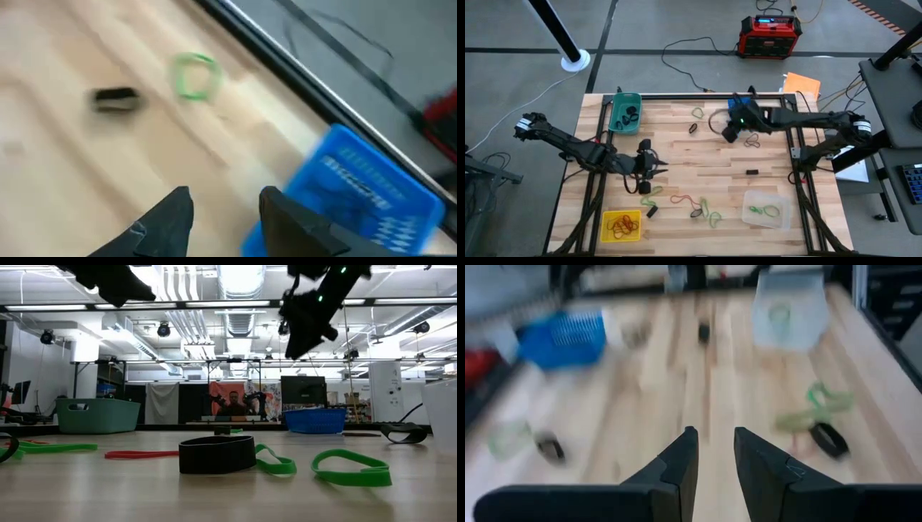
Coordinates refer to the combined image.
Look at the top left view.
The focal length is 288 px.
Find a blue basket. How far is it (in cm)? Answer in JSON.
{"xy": [355, 202], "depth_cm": 29.2}
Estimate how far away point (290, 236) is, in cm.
7.9
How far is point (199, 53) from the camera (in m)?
0.35
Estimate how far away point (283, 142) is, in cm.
31.4
